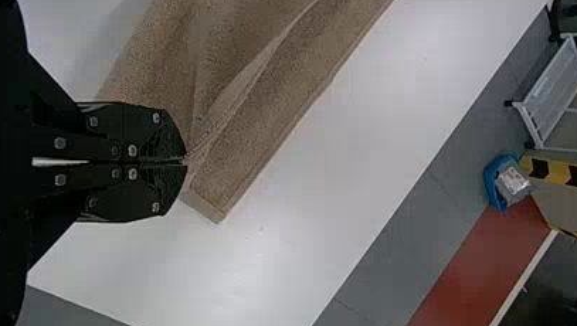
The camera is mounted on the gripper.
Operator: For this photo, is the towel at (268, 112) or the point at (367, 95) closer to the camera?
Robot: The towel at (268, 112).
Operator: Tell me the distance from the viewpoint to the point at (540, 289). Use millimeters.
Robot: 2530 mm.
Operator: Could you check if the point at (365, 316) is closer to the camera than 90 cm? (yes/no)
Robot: No.
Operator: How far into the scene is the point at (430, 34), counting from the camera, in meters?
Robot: 0.401 m.
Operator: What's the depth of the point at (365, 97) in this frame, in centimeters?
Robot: 37.8 cm.
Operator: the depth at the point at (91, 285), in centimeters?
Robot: 29.3 cm.
